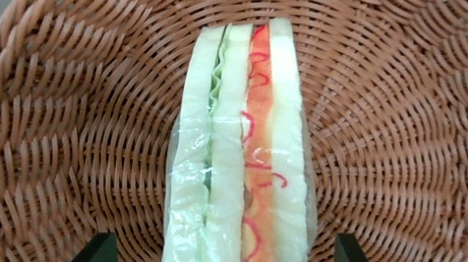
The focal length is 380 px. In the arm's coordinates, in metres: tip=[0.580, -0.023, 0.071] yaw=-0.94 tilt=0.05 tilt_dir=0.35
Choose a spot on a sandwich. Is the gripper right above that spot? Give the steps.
Sandwich: pixel (236, 192)
Where the gripper would land: (229, 240)
Error right in the image ~ 0.005 m
Error up in the image ~ 0.029 m
Image right, in the arm's axes = (cos(yaw), sin(yaw)) = (cos(-0.94), sin(-0.94)) = (0.590, -0.808)
Image up, in the arm's axes = (-sin(yaw), cos(yaw)) = (0.808, 0.590)
Move = error right * image right + error up * image up = 0.005 * (0.590, -0.808) + 0.029 * (0.808, 0.590) = (0.026, 0.013) m
Target = tip + move = (0.580, -0.023) + (0.026, 0.013) = (0.606, -0.010) m
Length of the move = sqrt(0.026**2 + 0.013**2) = 0.029 m
Lined up (within 0.02 m)? 0.029 >= 0.02, so no
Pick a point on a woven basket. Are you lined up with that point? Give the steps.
Woven basket: pixel (412, 76)
Where the gripper would land: (229, 240)
Error right in the image ~ 0.101 m
Error up in the image ~ 0.069 m
Image right, in the arm's axes = (cos(yaw), sin(yaw)) = (cos(-0.94), sin(-0.94)) = (0.590, -0.808)
Image up, in the arm's axes = (-sin(yaw), cos(yaw)) = (0.808, 0.590)
Move = error right * image right + error up * image up = 0.101 * (0.590, -0.808) + 0.069 * (0.808, 0.590) = (0.115, -0.041) m
Target = tip + move = (0.580, -0.023) + (0.115, -0.041) = (0.695, -0.064) m
Length of the move = sqrt(0.115**2 + (-0.041)**2) = 0.122 m
Lined up (within 0.02 m)? 0.122 >= 0.02, so no
